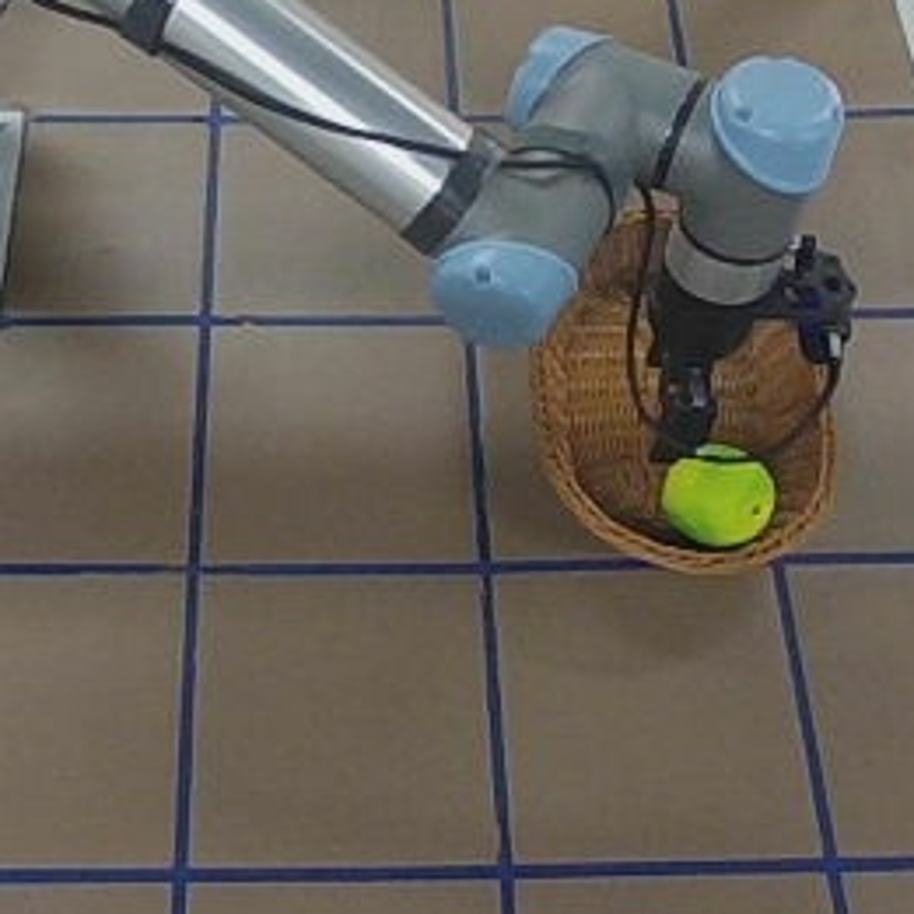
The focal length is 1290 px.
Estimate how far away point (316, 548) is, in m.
1.073
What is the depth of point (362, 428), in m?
1.128
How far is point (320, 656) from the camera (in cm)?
103.0
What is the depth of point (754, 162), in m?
0.751
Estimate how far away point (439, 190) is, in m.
0.721
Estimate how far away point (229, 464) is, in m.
1.111
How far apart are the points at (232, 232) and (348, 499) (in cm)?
29.8
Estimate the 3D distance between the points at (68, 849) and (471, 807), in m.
0.300
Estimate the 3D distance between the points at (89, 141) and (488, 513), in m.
0.550
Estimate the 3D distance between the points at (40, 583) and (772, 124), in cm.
66.4
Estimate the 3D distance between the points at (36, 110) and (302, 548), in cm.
54.5
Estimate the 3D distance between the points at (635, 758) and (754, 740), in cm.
9.4
